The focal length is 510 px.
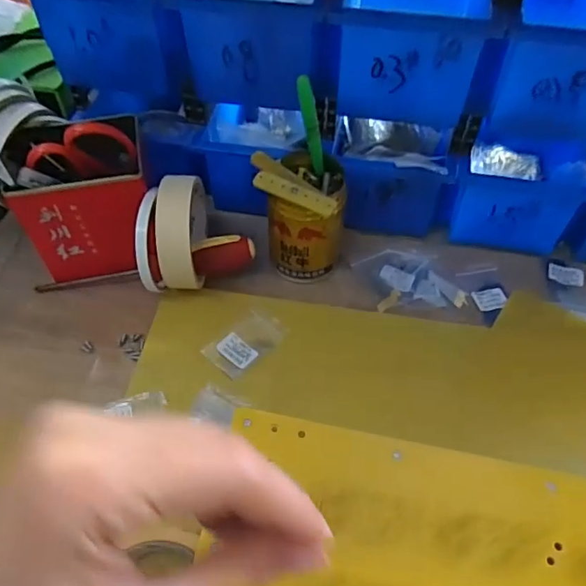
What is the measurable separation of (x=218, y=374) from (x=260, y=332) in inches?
1.94

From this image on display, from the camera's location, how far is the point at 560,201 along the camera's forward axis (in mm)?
438

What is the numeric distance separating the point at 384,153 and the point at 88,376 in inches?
12.44

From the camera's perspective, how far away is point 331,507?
0.920 ft

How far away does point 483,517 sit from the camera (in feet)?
0.920

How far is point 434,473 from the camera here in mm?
296

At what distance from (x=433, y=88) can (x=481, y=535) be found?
30.4 cm

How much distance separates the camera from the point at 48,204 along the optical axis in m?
0.397

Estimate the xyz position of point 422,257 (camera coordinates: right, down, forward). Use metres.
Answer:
(0.118, -0.029, 0.478)

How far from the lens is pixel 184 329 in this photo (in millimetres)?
420

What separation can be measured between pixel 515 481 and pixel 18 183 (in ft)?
1.273

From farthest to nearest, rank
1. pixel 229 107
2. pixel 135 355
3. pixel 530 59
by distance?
pixel 229 107, pixel 135 355, pixel 530 59

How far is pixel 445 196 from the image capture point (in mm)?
461

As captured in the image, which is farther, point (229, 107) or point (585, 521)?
point (229, 107)

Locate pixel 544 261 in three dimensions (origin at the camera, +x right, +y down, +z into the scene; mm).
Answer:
(227, -24, 475)

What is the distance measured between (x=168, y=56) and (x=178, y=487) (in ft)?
1.238

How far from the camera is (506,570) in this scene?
10.41 inches

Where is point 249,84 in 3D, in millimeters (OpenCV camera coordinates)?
(-34, -154, 415)

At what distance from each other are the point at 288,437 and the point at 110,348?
0.187m

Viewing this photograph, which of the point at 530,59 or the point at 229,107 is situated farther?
the point at 229,107

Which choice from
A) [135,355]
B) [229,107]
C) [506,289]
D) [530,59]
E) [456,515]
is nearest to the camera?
[456,515]

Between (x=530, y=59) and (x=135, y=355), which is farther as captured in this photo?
(x=135, y=355)

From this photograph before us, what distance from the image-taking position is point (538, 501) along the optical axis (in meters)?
0.289
